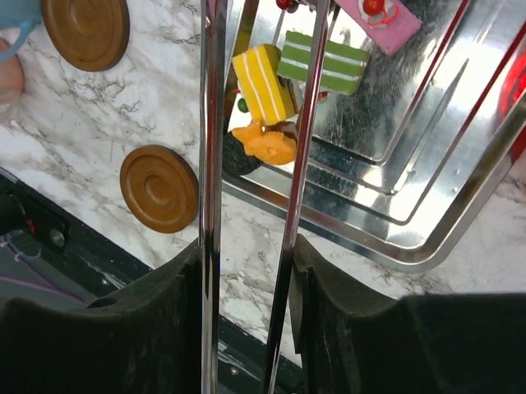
If we cropped this photo down to only its right half, would the brown saucer near x=159, y=188 still be in it?
Answer:
no
One statement says the brown saucer near x=159, y=188 is right of the image centre; another says it is left. Which should be accepted, the first or the second?
Answer:
the second
Which of the blue cup near x=22, y=14 or the pink cup near x=8, y=106 has the larger y coordinate if y increases downward in the image?
Answer:
the pink cup
